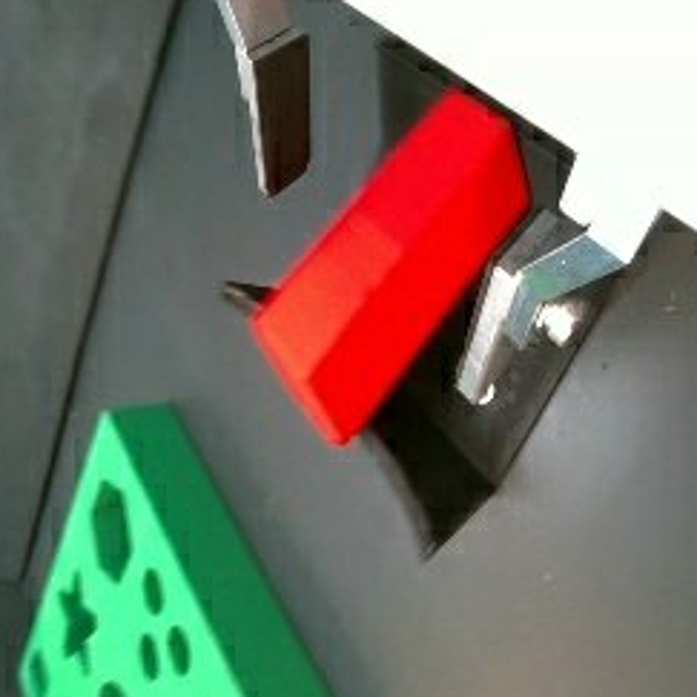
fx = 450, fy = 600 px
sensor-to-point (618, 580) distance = 0.179 m
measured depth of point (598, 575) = 0.183 m
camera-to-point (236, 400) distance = 0.299 m
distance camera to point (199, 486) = 0.303 m
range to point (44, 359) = 0.401 m
